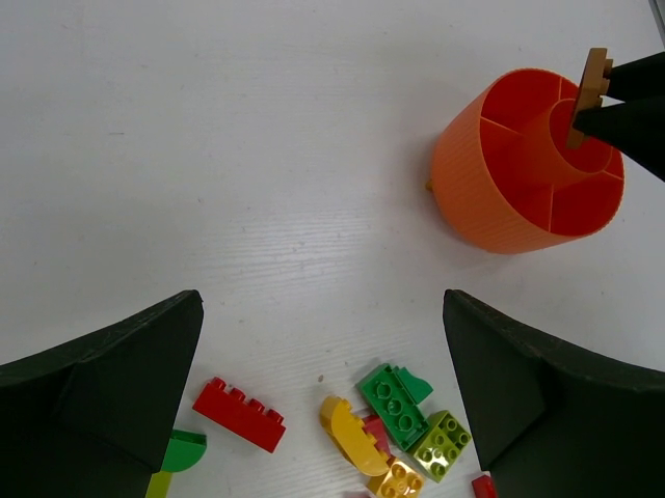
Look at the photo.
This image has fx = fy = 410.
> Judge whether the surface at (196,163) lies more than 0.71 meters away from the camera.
No.
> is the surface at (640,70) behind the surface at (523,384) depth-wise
Yes.
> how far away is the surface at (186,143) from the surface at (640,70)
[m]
0.325
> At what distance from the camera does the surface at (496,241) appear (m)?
0.345
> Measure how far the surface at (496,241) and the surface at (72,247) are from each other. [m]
0.333
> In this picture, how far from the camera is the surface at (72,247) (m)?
0.293
